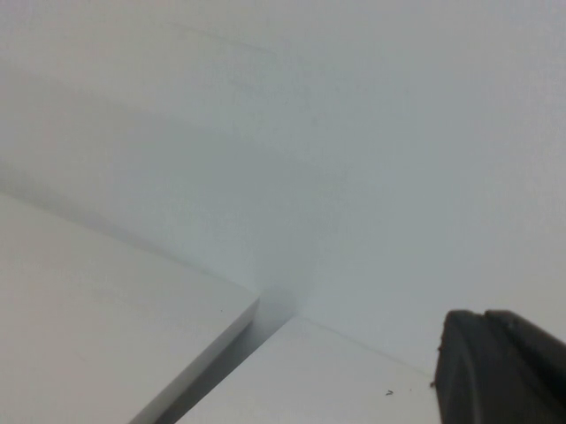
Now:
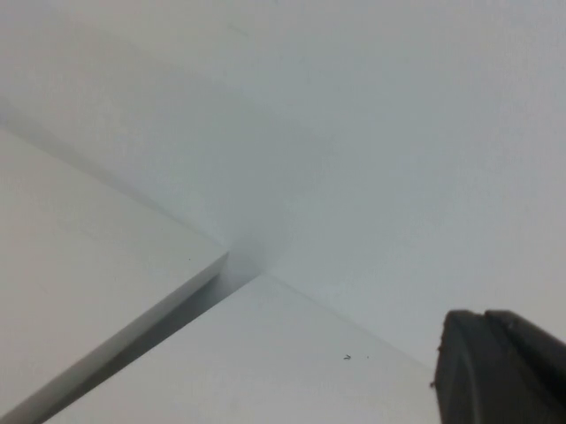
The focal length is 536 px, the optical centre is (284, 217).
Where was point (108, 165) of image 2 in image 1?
[133, 228]
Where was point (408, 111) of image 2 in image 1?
[413, 140]
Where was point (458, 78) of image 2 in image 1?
[457, 101]
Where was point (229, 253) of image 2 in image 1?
[259, 299]
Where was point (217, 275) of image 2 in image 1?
[249, 323]
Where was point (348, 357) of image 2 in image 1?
[390, 392]
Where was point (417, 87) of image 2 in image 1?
[419, 115]
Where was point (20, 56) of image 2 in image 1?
[41, 136]
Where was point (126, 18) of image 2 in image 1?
[134, 89]
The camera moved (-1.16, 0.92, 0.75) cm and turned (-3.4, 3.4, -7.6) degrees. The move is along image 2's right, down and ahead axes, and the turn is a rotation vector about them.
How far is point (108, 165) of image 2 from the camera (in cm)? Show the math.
In image 1: (133, 228)
Lens distortion: small
Without the rotation = (133, 228) rotated by (3.4, -3.4, 7.6) degrees = (100, 174)
Shift in y = 174 - 165 = 9 px, too small to triangulate
Depth ≈ 59.3 cm
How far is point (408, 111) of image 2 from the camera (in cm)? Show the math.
In image 1: (413, 140)
Lens distortion: small
Without the rotation = (413, 140) rotated by (3.4, -3.4, 7.6) degrees = (392, 124)
Shift in x = 392 - 408 = -16 px
Pixels from centre = 392 - 284 = 108 px
Depth = (focal length × move right - pixels from centre × move ahead) / shift = (536 × (-1.16) - 108 × 0.75) / (-16) = (-621.76 - 81) / (-16) = -702.76 / (-16) = 43.9 cm
